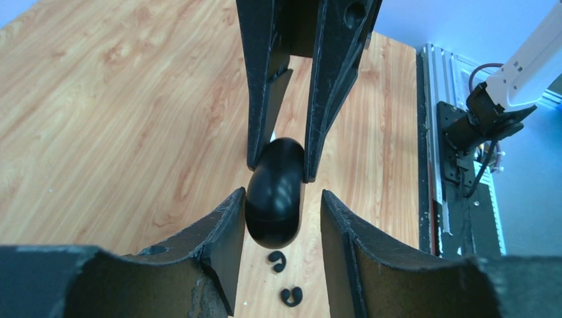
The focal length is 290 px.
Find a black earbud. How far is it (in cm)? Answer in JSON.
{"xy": [297, 291], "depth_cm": 35.2}
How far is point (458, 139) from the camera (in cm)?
54.3
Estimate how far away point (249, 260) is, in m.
0.365
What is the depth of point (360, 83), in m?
0.591
